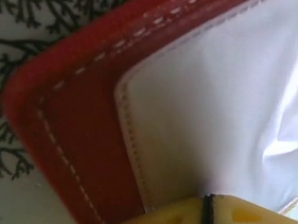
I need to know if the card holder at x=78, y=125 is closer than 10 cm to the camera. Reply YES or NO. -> YES
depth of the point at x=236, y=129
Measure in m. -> 0.079 m
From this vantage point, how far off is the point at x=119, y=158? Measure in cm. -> 6.9 cm
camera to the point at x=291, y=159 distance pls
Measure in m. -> 0.102 m
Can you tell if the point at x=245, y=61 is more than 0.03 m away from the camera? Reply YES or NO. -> YES
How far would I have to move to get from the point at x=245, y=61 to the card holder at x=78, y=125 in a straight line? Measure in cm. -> 2.9 cm
